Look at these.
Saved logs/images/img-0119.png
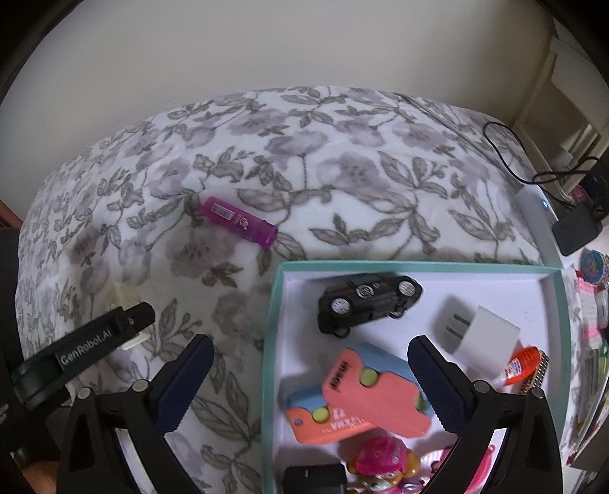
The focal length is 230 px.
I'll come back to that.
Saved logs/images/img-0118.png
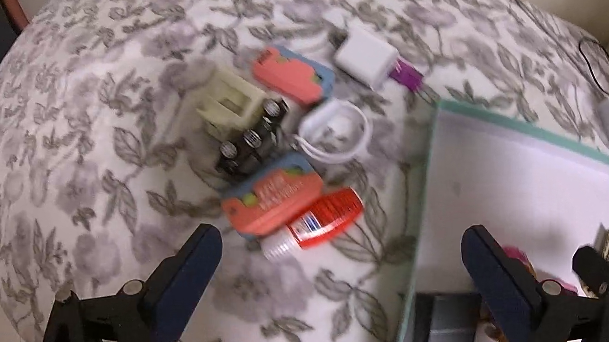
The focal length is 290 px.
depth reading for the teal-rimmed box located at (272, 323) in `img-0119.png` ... 5.6 inches
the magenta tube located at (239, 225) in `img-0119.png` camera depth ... 7.5 inches
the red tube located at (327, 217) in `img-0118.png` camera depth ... 7.3 inches
